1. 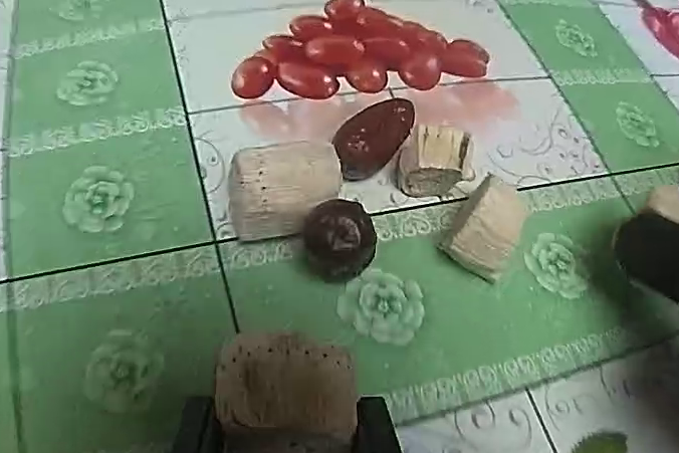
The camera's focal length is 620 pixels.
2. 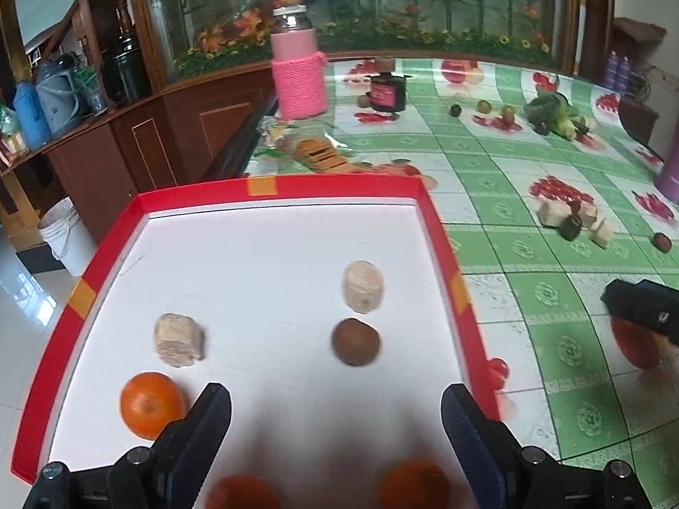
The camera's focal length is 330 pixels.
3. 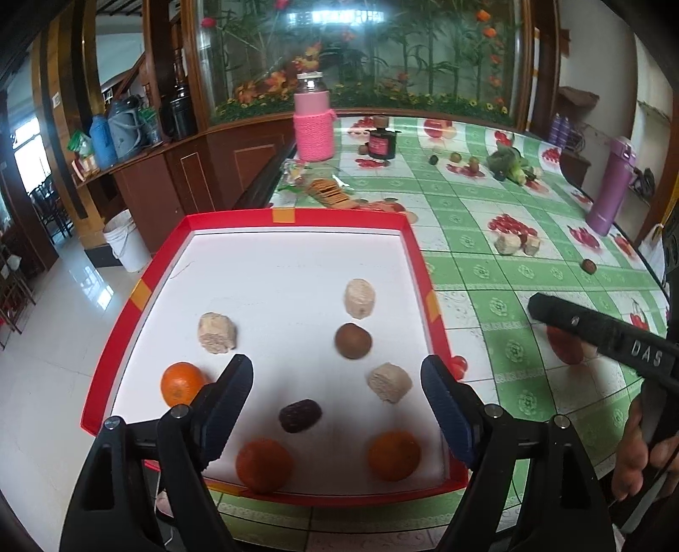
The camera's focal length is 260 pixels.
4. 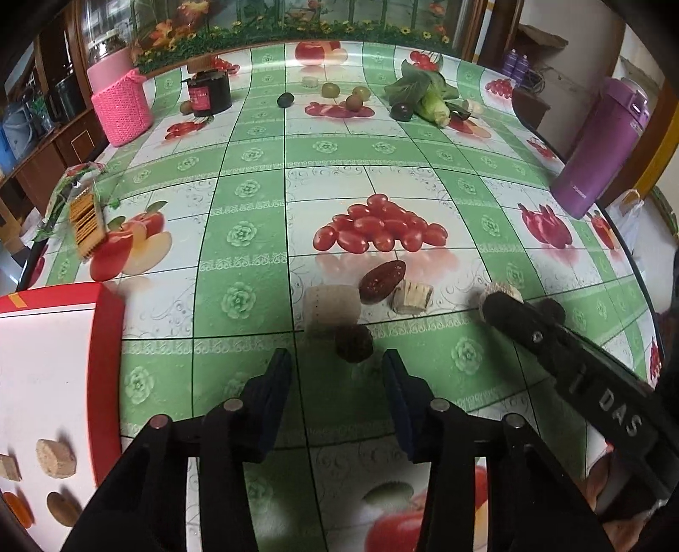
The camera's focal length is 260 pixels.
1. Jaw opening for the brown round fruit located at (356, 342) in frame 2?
1.0 inches
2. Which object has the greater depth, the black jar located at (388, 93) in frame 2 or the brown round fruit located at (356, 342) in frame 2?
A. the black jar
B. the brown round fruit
A. the black jar
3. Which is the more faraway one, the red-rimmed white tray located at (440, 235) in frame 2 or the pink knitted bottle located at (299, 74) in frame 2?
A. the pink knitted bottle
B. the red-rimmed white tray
A. the pink knitted bottle
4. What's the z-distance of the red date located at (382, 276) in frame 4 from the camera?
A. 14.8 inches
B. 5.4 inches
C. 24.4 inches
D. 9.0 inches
B. 5.4 inches
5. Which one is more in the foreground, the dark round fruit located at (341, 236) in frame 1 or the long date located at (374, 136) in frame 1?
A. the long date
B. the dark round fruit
B. the dark round fruit
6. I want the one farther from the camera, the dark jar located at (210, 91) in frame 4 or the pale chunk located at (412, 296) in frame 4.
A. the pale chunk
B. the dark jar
B. the dark jar
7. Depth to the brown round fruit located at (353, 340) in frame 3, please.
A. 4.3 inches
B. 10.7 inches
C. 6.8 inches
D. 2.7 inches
C. 6.8 inches
